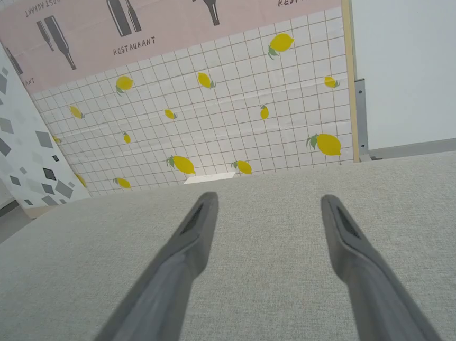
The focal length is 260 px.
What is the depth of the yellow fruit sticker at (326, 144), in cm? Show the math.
True size ≈ 11.6 cm
Endpoints: (307, 144), (340, 144)
Size in pixels = 340 − 307 = 33 px
Distance from the camera = focal length × true size ÷ size in pixels = 260 × 11.6 ÷ 33 = 91.4 cm
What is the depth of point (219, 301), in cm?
24.1
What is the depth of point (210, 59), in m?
0.859
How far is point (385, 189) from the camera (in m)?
0.337
